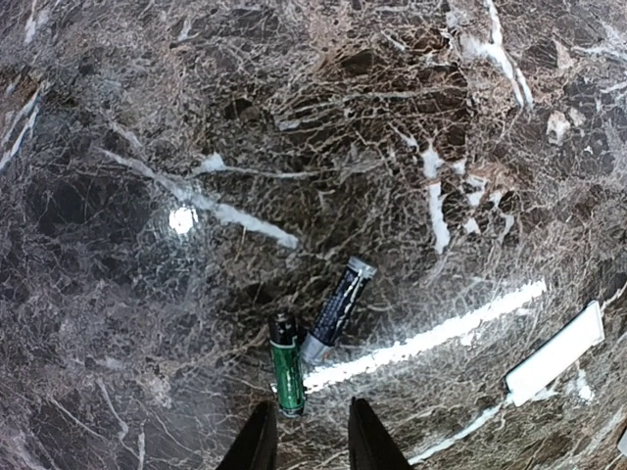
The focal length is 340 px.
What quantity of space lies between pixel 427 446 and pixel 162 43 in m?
0.211

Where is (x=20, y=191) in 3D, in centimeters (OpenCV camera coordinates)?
(-13.2, -2.1, 11.6)

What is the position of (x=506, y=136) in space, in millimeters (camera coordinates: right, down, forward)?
(80, -40, 113)

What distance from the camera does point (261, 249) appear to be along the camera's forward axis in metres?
0.119

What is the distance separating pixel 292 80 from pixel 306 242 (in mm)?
58

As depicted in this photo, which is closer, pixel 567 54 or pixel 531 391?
pixel 567 54

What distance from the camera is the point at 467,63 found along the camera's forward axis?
0.358 ft

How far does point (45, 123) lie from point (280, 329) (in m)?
0.135

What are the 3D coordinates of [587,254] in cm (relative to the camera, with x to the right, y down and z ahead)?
(13.3, 0.8, 12.0)

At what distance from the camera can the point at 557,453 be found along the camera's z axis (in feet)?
0.450

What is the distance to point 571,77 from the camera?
108mm

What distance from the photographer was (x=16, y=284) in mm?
122

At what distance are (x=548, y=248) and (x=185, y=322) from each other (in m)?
0.155

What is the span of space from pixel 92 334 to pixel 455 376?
160mm

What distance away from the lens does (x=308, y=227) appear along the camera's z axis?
4.66 inches

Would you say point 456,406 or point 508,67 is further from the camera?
point 456,406

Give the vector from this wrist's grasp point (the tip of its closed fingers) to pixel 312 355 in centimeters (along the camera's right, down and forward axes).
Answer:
(0.0, -1.1, 2.3)

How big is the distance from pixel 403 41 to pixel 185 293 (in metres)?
0.126

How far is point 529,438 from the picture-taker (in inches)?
5.27

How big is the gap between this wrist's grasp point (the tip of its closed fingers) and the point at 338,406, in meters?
0.042

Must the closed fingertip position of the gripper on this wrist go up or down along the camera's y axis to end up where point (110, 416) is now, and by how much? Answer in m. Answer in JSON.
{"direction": "down", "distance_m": 0.036}

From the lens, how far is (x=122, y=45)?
0.108 m

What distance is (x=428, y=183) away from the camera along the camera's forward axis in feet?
0.380

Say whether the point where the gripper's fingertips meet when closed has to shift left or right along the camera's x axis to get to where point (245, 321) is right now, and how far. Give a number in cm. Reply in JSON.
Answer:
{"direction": "left", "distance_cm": 2.5}
